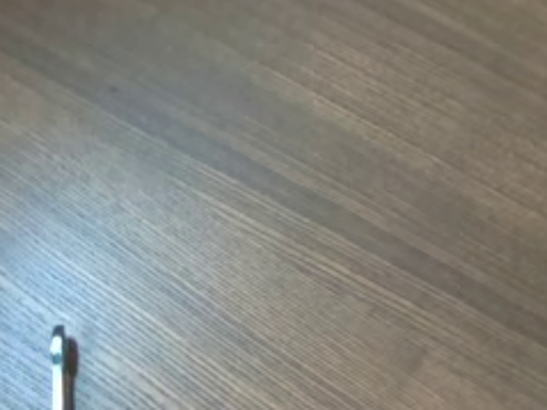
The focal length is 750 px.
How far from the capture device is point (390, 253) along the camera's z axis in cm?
39.3

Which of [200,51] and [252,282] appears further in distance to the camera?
[200,51]

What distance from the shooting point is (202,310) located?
37.6 centimetres

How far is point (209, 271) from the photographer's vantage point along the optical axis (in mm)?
384

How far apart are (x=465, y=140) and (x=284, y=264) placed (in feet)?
0.43

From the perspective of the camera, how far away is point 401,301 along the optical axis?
383 mm

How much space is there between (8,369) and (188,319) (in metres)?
0.09

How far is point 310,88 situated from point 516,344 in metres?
0.18

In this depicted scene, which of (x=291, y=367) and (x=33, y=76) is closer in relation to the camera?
(x=291, y=367)

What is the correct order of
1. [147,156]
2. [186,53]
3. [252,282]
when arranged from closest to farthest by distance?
[252,282], [147,156], [186,53]

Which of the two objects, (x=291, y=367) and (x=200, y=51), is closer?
(x=291, y=367)

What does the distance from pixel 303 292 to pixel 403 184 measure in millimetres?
84

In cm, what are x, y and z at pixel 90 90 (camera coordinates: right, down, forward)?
(-10.2, -6.5, 42.2)

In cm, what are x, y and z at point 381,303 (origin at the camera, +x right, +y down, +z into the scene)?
(5.6, 5.0, 38.2)

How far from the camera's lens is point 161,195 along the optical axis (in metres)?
0.40

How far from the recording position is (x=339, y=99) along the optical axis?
429mm

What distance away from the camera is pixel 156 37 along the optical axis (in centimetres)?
43.8

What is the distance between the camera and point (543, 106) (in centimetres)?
43.6

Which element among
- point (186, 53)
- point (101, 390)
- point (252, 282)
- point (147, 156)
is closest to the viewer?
point (101, 390)

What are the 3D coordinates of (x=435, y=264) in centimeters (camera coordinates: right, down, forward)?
(8.6, 3.1, 39.2)

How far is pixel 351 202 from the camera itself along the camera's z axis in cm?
40.3

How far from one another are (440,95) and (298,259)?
0.442ft

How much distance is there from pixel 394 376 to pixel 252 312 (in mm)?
77
